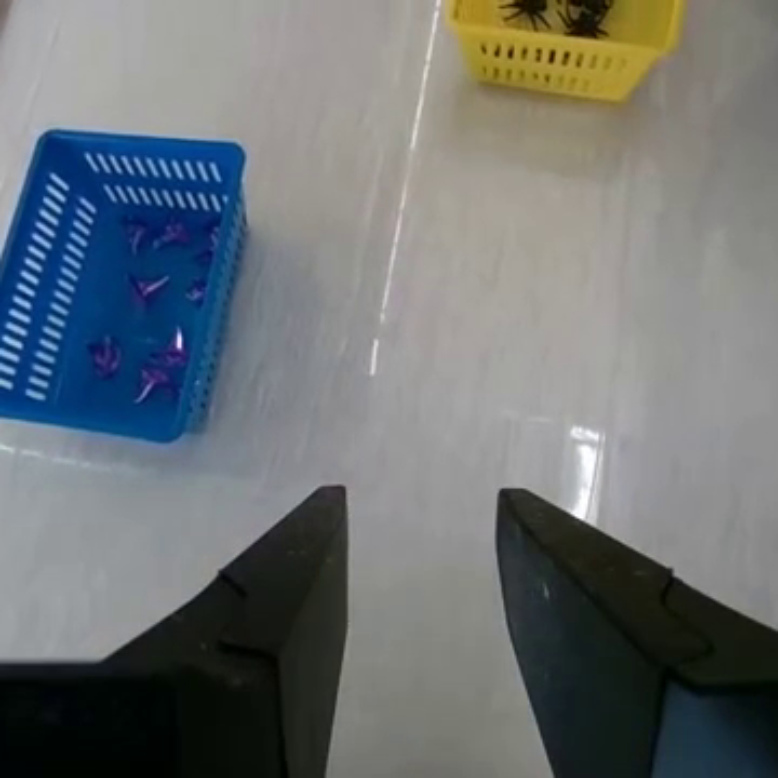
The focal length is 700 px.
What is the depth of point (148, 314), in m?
0.391
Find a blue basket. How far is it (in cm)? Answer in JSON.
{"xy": [117, 186], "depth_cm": 39.2}
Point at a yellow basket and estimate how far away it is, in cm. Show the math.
Location: (519, 57)
Endpoints: (463, 50), (668, 50)
Apparent span = 668 − 463 = 205 px
Actual span ≈ 10.2 cm
Distance = focal length × actual span ÷ apparent span = 700 × 10.2 ÷ 205 = 34.8 cm
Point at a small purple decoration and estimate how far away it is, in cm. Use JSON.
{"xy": [106, 355], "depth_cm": 38.7}
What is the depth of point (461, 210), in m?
0.386
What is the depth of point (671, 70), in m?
0.392
